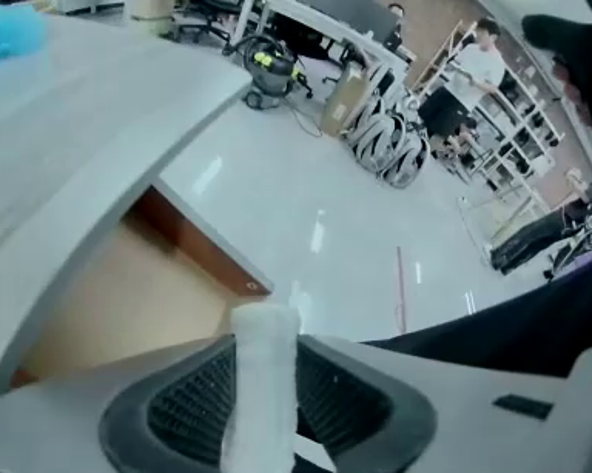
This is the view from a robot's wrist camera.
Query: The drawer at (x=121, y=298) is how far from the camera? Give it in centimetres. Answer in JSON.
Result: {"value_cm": 18.4}
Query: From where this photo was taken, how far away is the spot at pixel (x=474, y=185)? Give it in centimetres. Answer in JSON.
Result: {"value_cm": 363.0}
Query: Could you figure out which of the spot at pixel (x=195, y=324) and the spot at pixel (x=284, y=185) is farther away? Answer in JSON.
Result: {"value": "spot at pixel (x=284, y=185)"}
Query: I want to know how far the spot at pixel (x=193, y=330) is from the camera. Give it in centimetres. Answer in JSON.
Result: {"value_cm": 22.5}
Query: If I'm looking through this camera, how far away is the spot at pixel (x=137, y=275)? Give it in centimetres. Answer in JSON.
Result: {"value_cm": 20.3}
